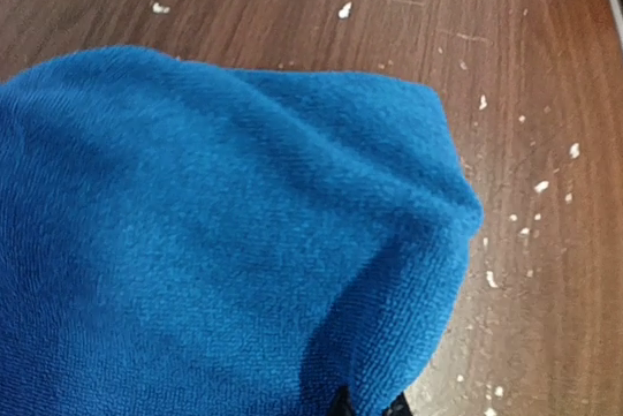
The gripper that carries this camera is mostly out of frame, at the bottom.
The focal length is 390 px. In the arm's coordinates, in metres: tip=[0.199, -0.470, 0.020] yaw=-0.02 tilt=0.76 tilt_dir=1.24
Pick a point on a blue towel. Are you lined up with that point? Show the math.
Blue towel: at (222, 247)
Where the gripper would land if lowered straight down: (357, 397)
Gap right in the image ≈ -0.040 m
Gap up in the image ≈ 0.040 m
Image right, in the arm's axes = (cos(yaw), sin(yaw)) = (cos(-0.02), sin(-0.02)) = (1.000, -0.020)
Image up, in the arm's axes = (-sin(yaw), cos(yaw)) = (0.020, 1.000)
Move = gap right · image right + gap up · image up = -0.040 · (1.000, -0.020) + 0.040 · (0.020, 1.000) = (-0.039, 0.041) m
New position = tip + move = (0.199, -0.470) + (-0.039, 0.041) = (0.160, -0.429) m
Length of the move = √((-0.039)² + 0.041²) = 0.057 m
Lined up (within 0.02 m)? 0.057 ≥ 0.02, so no
